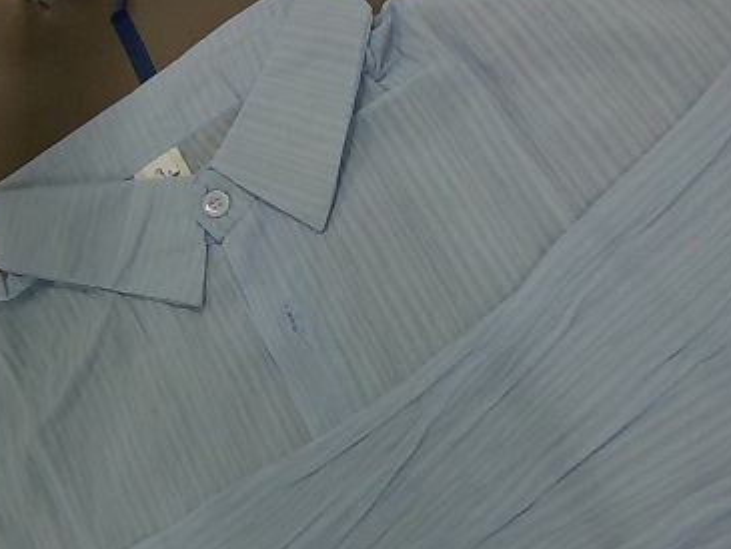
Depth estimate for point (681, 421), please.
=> around 343 mm
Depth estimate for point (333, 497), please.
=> around 371 mm
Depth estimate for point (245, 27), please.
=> around 436 mm
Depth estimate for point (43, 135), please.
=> around 460 mm
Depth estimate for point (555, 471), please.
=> around 351 mm
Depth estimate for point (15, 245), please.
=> around 438 mm
